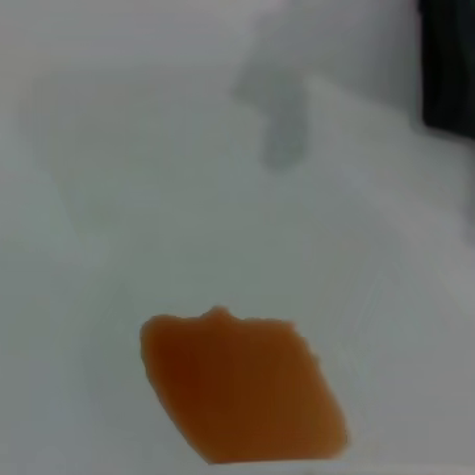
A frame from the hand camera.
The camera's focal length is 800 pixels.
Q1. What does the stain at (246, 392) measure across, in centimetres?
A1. 5.1 centimetres

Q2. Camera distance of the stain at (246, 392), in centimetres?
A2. 23.5 centimetres

